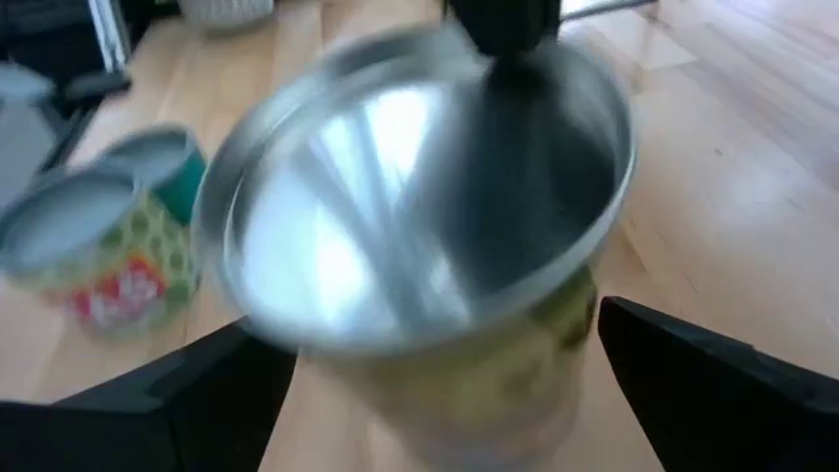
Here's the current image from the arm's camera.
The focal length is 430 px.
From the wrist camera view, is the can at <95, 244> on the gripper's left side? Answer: yes
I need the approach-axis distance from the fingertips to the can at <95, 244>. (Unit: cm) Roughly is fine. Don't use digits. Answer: six centimetres
